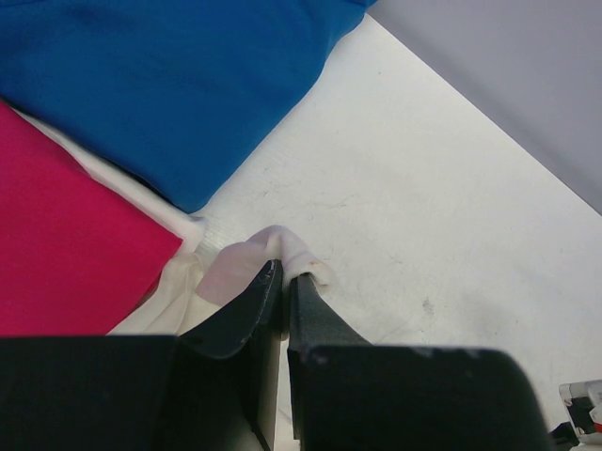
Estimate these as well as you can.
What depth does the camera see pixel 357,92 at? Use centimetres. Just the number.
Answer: 39.8
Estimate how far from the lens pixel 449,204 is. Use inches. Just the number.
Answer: 17.0
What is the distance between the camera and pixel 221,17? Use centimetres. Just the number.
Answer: 26.4
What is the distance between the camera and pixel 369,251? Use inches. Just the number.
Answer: 15.2
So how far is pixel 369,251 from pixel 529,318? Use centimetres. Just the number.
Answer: 25.0
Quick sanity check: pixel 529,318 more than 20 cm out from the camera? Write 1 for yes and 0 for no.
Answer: 1
